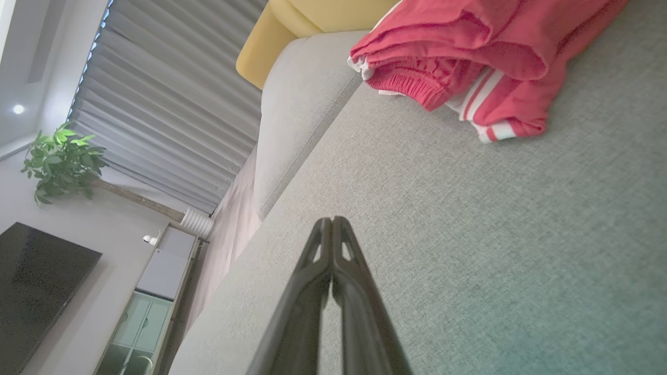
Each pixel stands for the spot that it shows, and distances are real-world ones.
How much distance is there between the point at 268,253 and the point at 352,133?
18.2cm

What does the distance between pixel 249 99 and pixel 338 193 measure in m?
3.694

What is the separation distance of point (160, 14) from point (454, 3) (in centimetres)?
396.2

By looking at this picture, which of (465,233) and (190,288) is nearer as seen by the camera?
(465,233)

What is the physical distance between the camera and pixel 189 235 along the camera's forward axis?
9.973ft

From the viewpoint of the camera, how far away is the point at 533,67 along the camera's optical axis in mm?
141

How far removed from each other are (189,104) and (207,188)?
1178mm

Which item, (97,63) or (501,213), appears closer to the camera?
(501,213)

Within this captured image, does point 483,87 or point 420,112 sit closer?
point 483,87

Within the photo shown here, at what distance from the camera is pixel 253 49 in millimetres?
2613

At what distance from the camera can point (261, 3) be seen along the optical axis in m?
3.207

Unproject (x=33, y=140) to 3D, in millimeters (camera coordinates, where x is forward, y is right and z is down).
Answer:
(3144, -3598, -576)

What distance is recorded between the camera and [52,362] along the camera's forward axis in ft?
5.591

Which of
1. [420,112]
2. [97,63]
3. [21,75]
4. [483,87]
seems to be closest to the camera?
[483,87]

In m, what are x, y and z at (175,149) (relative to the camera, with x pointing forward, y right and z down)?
(3.687, -2.110, -0.503)

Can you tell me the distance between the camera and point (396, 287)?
16.8 cm

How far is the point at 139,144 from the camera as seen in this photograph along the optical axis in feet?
11.690

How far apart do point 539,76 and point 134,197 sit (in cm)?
395.0

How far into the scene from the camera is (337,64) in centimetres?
67.1

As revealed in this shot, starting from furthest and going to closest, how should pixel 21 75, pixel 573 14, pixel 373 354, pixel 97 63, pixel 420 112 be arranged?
1. pixel 97 63
2. pixel 21 75
3. pixel 420 112
4. pixel 573 14
5. pixel 373 354

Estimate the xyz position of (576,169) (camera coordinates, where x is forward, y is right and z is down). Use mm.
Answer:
(124, 109, -8)

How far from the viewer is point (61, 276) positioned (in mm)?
2113

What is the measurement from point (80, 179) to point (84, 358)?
1.872 m
